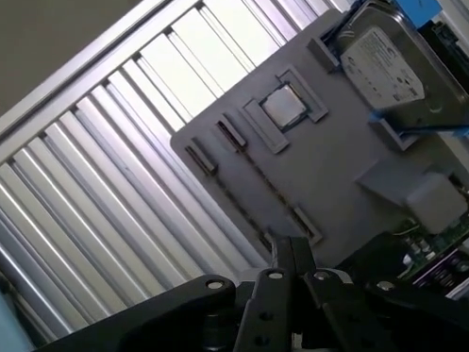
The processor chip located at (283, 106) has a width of 3.2cm.
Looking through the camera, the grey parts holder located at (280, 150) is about 35.2cm away.
